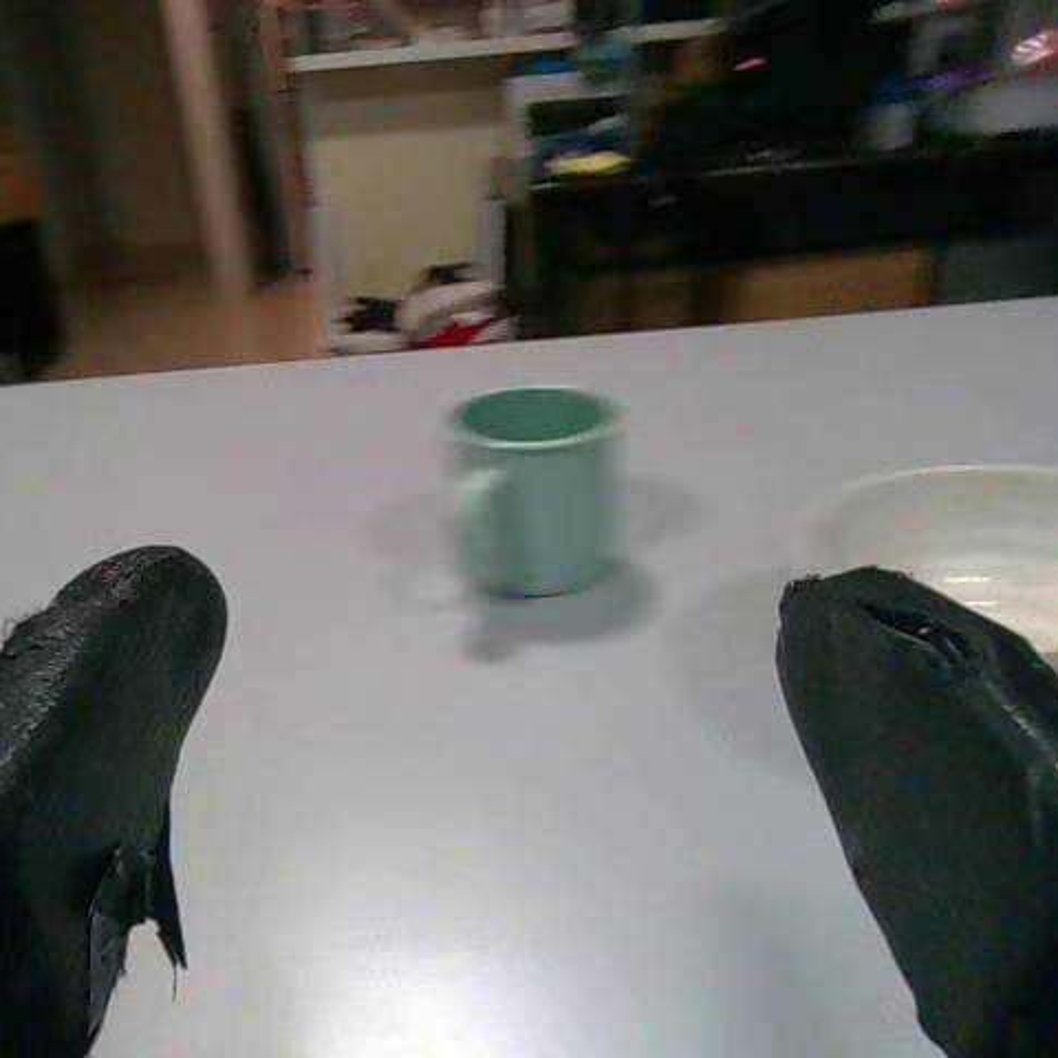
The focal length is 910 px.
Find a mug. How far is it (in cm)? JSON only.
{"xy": [534, 492], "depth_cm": 39.1}
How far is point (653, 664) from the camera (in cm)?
36.5
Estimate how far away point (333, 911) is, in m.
0.27
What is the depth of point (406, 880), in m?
0.28
